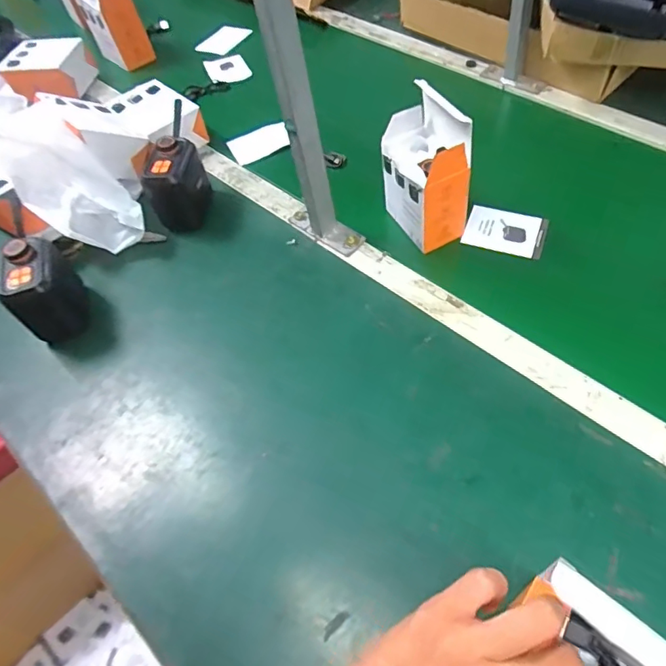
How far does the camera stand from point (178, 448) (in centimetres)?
52.4

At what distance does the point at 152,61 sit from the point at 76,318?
0.58 meters

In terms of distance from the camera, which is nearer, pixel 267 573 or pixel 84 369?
pixel 267 573

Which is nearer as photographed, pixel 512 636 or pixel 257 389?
pixel 512 636

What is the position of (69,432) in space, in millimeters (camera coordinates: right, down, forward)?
(-265, 99, 558)

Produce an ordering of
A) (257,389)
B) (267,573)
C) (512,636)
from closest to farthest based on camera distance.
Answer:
(512,636) → (267,573) → (257,389)

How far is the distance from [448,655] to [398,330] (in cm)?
35.2

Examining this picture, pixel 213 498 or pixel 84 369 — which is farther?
pixel 84 369

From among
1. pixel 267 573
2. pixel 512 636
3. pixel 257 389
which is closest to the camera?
pixel 512 636

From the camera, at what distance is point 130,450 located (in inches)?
20.87

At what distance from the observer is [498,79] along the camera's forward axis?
31.64 inches

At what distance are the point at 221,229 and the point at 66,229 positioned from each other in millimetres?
178

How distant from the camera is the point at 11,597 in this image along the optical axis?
939mm

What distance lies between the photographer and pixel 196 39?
1.00 metres

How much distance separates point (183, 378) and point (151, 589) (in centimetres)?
20.3

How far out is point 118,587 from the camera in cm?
46.0

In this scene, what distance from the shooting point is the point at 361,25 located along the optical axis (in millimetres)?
944

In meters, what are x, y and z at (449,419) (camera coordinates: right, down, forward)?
(0.115, 0.084, 0.501)

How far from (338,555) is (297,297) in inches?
11.59

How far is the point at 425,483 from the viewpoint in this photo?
0.47m

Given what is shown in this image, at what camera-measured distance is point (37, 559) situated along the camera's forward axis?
3.065ft

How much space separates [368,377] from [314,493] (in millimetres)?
130

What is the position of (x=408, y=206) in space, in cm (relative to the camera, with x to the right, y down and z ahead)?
(9.2, -15.5, 61.1)
